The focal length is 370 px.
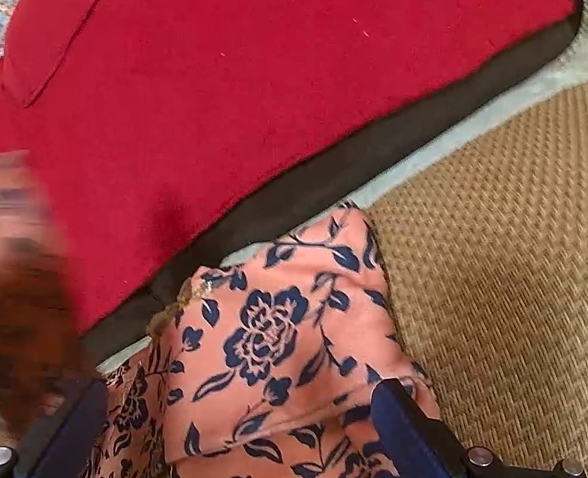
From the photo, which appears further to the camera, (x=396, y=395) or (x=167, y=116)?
(x=167, y=116)

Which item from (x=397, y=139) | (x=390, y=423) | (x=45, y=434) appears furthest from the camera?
(x=397, y=139)

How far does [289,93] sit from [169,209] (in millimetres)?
193

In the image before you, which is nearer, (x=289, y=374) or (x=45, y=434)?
(x=45, y=434)

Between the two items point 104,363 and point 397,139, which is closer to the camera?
point 397,139

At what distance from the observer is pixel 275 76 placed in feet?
1.113

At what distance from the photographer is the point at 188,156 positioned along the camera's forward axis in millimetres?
382

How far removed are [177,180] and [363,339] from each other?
0.285 metres

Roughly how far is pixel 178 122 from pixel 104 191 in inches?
5.50

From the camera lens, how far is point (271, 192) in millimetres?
384

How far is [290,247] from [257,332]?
0.073m

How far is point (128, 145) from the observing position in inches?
15.35

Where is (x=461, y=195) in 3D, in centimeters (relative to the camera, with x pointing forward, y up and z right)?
(25.1, 3.4, 12.6)

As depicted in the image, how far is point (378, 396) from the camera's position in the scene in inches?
4.23

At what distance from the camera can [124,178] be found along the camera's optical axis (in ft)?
1.331

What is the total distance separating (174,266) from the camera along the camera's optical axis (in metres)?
0.443

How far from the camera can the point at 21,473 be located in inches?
1.95

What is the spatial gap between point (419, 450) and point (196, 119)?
368 millimetres

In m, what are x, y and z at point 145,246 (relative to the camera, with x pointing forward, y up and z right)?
(0.437, -0.008, -0.188)

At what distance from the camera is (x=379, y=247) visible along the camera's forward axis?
0.884ft

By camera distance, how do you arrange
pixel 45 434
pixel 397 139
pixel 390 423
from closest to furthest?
pixel 45 434
pixel 390 423
pixel 397 139

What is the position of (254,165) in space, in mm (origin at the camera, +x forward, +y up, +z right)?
(374, 77, -40)

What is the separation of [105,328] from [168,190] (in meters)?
0.279
